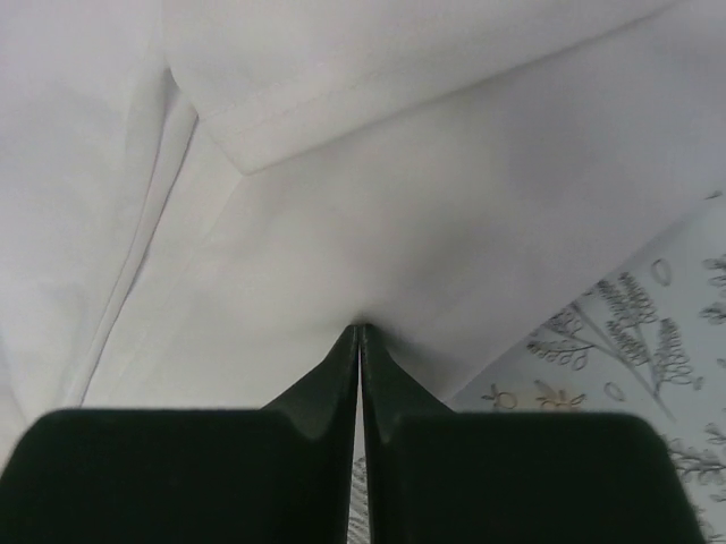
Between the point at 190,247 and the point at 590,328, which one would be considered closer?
the point at 590,328

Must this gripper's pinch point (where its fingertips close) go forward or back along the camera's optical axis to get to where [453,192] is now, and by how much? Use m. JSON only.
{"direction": "back", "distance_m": 0.025}

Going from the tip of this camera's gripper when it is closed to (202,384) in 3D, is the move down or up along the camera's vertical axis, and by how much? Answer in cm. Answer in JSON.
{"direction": "down", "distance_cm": 2.5}

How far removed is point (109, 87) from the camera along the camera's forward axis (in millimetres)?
155

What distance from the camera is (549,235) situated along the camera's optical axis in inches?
4.68

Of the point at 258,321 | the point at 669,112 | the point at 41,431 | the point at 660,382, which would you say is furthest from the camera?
the point at 258,321

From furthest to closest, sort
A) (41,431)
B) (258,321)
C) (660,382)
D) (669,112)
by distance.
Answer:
(258,321)
(660,382)
(669,112)
(41,431)

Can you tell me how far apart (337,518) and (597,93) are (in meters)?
0.106

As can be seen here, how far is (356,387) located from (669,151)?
0.090 meters

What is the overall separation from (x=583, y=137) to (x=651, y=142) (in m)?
0.015

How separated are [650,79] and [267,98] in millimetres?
98

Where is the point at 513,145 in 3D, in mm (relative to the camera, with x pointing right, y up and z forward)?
(39, 34, 115)

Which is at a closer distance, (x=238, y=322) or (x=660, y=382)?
(x=660, y=382)

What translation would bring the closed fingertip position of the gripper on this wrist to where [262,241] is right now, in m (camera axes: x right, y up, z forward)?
(-0.033, 0.031, 0.002)

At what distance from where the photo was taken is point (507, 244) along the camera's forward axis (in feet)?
0.406

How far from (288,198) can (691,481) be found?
144mm

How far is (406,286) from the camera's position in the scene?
0.138 metres

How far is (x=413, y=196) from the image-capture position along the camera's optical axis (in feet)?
0.421

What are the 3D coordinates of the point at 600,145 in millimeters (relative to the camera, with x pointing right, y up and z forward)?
(58, 32, 108)

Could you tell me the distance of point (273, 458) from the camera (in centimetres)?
3.4

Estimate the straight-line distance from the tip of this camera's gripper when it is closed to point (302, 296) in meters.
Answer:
0.023

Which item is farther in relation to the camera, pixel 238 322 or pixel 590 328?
pixel 238 322

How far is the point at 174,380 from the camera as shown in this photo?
189 millimetres

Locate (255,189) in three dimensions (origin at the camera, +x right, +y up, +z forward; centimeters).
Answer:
(-3.5, 2.8, 14.5)

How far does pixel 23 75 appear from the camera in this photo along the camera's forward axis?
16.7 cm

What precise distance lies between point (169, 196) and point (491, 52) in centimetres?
11.8

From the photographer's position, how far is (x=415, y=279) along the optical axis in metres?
0.136
